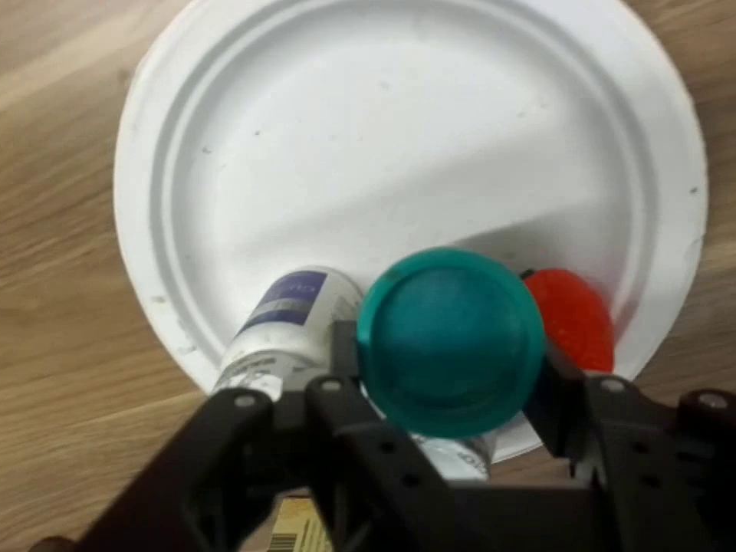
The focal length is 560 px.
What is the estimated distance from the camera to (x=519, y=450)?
0.24 meters

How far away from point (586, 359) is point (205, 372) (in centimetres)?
15.7

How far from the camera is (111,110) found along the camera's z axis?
22.6 cm

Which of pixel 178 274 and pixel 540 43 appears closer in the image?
pixel 540 43

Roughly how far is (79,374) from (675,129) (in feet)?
0.92

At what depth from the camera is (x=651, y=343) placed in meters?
0.22

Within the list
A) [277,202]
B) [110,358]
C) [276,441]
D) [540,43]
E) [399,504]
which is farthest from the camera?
[110,358]

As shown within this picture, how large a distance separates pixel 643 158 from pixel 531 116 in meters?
0.04

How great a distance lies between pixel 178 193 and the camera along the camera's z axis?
0.745 ft

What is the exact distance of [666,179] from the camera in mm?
193

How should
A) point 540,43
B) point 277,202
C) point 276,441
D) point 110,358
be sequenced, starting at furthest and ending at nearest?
1. point 110,358
2. point 277,202
3. point 540,43
4. point 276,441

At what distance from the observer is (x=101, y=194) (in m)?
0.24

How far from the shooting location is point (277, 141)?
0.22 meters

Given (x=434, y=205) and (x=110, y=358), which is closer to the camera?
(x=434, y=205)

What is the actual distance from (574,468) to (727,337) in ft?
0.47

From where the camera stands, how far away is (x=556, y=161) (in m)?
0.21

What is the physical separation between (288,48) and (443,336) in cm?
12.1

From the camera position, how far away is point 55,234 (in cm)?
25.1

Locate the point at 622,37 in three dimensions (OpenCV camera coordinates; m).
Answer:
(0.078, -0.073, 0.177)

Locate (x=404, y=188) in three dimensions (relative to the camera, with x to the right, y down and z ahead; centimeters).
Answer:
(1.4, -3.4, 22.3)

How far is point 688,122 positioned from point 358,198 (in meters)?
0.12

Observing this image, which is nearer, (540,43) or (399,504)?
(399,504)

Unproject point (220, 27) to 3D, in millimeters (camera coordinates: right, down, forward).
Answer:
(-51, -86, 192)
